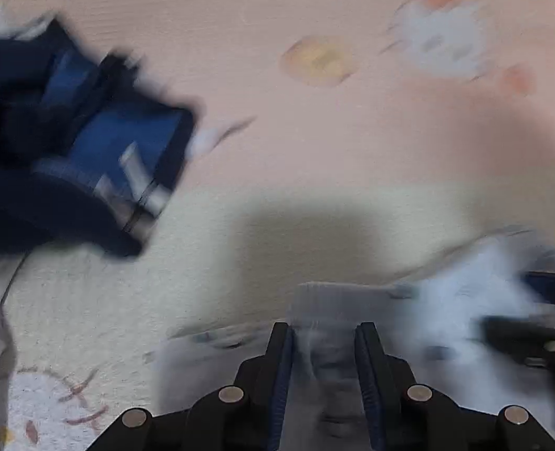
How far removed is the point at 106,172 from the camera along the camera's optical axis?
0.535 ft

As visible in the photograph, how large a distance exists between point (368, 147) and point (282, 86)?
0.092 m

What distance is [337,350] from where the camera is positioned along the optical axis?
0.402 feet

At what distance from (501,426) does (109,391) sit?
0.154 metres

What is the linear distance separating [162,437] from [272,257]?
4.51 inches

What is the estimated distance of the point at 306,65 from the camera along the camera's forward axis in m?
0.276

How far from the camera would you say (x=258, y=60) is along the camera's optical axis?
27.2 cm

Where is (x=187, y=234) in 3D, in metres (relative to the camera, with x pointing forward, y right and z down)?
(0.177, -0.050, 0.005)

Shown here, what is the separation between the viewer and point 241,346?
0.136 m

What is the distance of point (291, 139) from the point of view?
0.742 feet

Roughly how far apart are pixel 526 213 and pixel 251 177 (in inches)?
8.64

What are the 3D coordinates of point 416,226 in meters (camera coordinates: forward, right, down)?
(0.191, 0.087, 0.000)

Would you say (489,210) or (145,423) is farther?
(489,210)

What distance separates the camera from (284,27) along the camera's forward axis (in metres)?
0.279

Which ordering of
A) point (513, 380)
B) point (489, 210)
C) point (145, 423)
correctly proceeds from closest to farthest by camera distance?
point (145, 423), point (513, 380), point (489, 210)

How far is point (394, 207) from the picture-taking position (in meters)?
0.199

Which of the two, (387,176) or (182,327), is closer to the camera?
(182,327)
